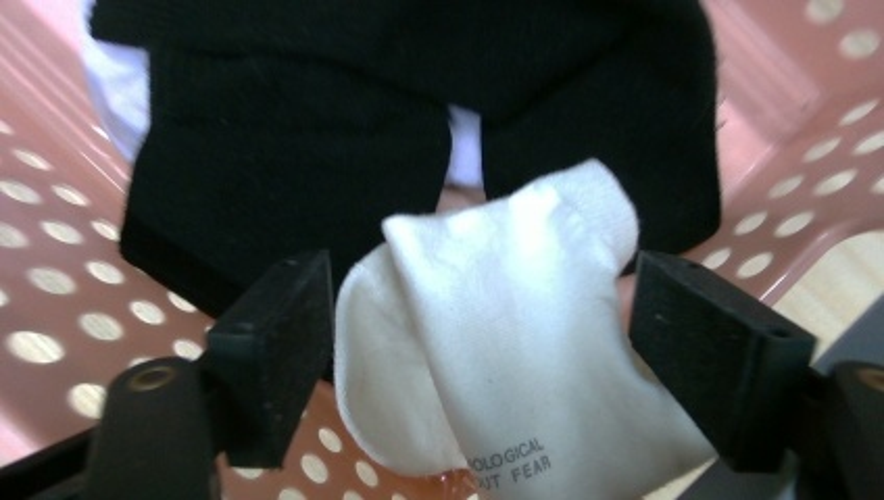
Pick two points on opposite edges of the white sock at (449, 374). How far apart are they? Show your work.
Physical span ≈ 6.4 cm
Opposite edges: (340, 406), (621, 326)
Span in the image = sqrt((621 - 340)^2 + (406 - 326)^2) = 292 px
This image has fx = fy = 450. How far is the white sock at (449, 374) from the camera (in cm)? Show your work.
Distance = focal length * physical span / span in the image = 450 * 6.4 / 292 = 9.9 cm
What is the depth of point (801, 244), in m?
0.110
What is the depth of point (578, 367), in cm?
9.2
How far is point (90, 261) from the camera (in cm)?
11.6
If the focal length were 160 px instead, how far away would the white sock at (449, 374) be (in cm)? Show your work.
Distance = focal length * physical span / span in the image = 160 * 6.4 / 292 = 3.5 cm
